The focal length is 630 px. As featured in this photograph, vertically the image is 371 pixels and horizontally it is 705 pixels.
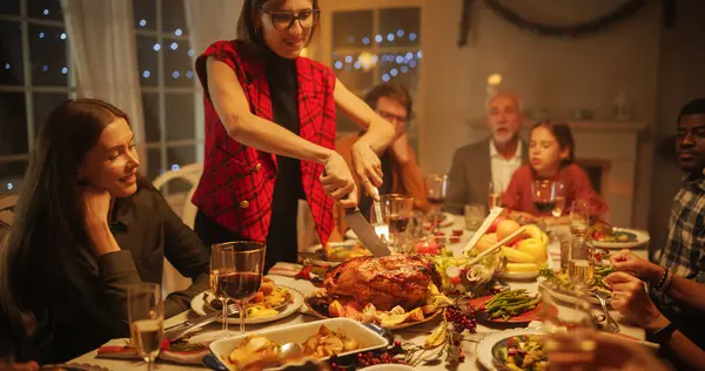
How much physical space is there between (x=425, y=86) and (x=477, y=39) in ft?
1.75

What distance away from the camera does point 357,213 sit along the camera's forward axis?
64.8 inches

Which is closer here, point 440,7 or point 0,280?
point 0,280

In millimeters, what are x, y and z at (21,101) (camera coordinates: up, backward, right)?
(396, -2971, -1561)

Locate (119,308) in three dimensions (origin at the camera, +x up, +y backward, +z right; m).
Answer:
(-0.28, -1.46, -0.54)

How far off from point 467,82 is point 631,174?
1.41m

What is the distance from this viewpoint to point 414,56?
5000 mm

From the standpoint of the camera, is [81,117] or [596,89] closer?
[81,117]

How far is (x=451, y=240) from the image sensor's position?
225 centimetres

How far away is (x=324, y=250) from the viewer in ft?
6.66

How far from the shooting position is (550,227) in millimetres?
2455

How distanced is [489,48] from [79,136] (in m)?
3.86

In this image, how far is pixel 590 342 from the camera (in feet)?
2.79

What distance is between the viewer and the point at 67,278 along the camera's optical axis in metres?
1.56

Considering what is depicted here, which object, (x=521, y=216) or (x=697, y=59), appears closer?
(x=521, y=216)

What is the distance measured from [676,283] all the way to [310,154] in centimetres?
105

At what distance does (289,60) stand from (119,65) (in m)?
1.35

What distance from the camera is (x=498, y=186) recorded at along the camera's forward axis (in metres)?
2.50

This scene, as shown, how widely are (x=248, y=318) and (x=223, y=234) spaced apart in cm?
81

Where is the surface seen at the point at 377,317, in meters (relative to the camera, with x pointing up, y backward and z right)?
(-0.28, -1.33, 0.05)

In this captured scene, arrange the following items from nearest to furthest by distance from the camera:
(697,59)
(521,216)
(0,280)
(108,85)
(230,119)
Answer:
1. (0,280)
2. (230,119)
3. (521,216)
4. (108,85)
5. (697,59)

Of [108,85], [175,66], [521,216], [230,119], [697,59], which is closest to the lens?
[230,119]

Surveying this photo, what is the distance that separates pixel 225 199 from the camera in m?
2.07
